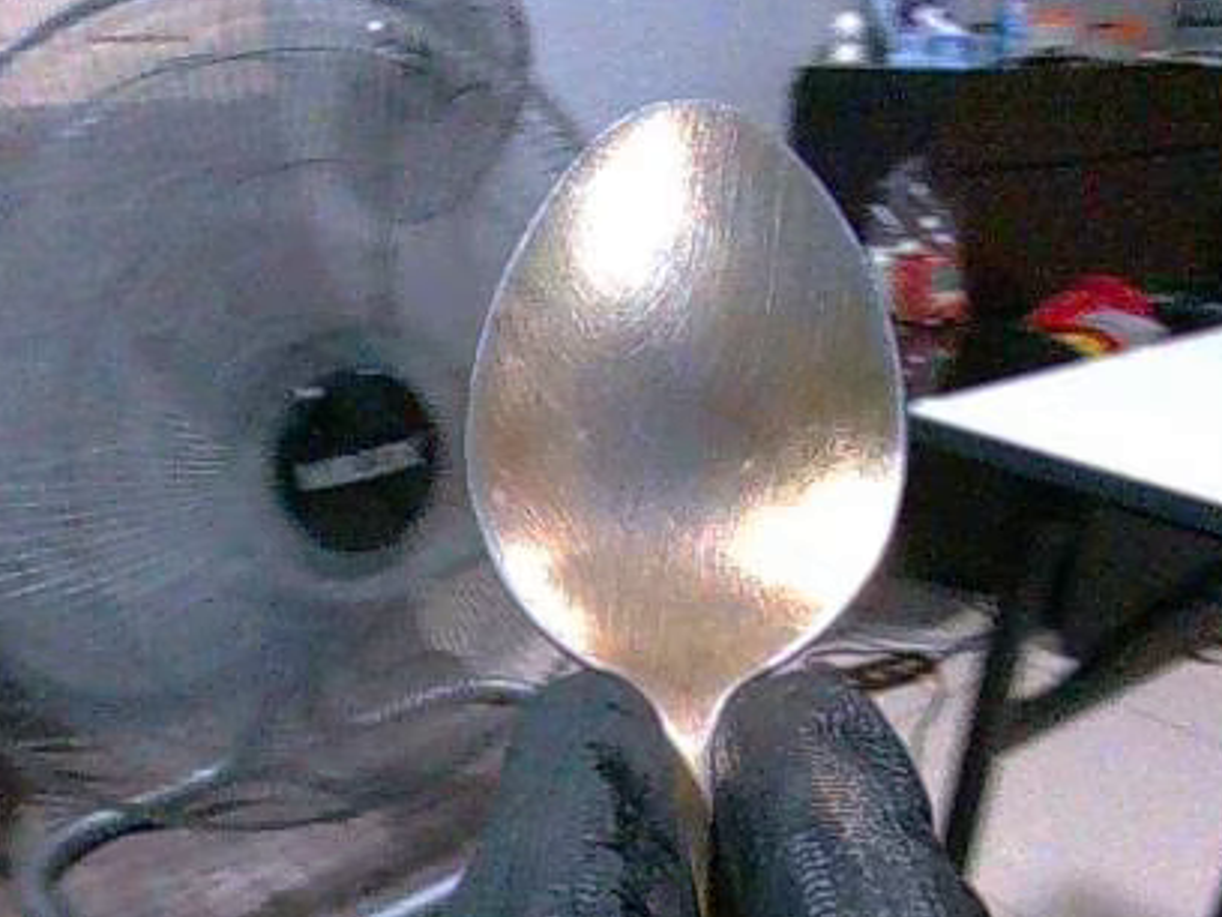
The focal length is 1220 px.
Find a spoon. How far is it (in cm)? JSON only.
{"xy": [684, 415], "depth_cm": 11.6}
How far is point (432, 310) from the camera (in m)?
0.603
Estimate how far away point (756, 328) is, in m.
0.114
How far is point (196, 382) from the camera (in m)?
0.555
